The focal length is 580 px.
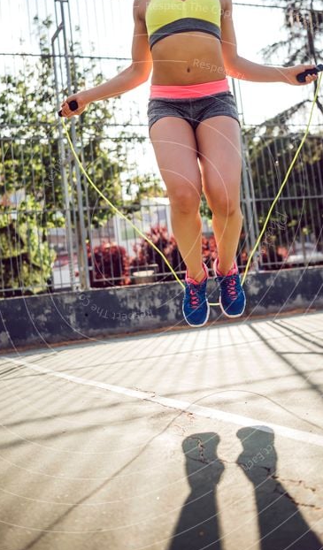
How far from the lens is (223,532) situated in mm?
1501

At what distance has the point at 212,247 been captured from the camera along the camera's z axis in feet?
34.6

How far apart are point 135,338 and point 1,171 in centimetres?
283

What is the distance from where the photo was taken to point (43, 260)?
27.0 ft

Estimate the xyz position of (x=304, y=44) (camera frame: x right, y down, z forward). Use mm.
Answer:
(2755, -4430, 11036)

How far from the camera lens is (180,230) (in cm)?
325

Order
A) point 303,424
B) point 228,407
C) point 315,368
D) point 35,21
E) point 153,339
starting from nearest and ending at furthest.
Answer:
point 303,424 → point 228,407 → point 315,368 → point 153,339 → point 35,21

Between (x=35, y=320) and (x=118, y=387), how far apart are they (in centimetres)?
385

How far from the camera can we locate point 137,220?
31.8ft

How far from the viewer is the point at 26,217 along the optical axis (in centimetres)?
758

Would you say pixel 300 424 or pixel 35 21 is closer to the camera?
pixel 300 424

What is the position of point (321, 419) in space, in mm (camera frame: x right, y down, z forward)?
(655, 591, 2420)

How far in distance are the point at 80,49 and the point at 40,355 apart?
4551mm

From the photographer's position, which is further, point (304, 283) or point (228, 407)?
point (304, 283)

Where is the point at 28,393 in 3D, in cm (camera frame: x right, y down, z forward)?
(-87, 78, 380)

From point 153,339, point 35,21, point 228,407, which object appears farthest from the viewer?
point 35,21

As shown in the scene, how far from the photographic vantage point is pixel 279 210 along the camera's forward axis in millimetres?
10029

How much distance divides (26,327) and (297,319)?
11.5 ft

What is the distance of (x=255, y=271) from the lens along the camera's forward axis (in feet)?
28.4

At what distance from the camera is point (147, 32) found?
3.25 metres

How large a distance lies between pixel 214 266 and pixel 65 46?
18.0ft

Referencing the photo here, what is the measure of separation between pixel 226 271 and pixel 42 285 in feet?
13.9

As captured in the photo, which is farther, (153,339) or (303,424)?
(153,339)
